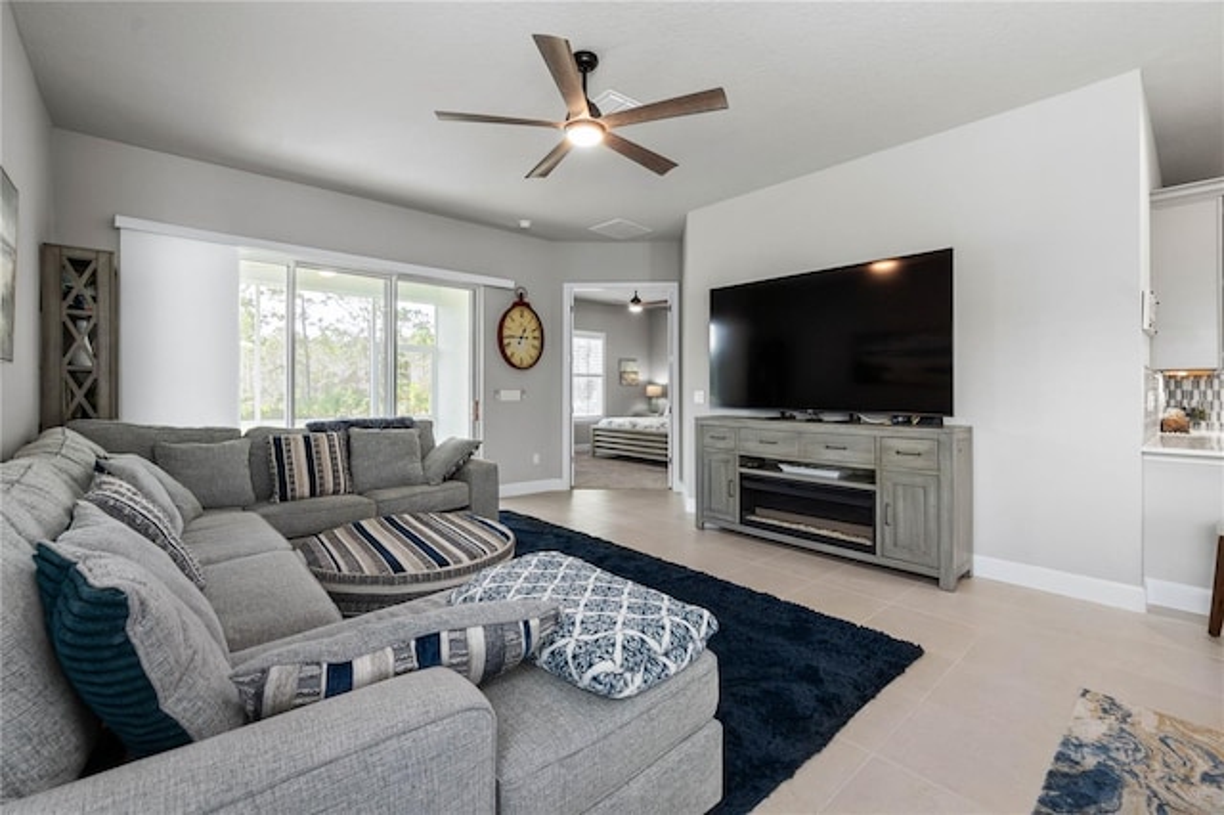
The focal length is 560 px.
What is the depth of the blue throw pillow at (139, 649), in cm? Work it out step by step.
Endpoints: (45, 543), (193, 743)
Actual size ≈ 34.9 cm
Apparent size = √((193 − 45)² + (743 − 543)²) = 249 px
Distance from the camera = focal length × actual size ÷ apparent size = 560 × 34.9 ÷ 249 = 78.5 cm
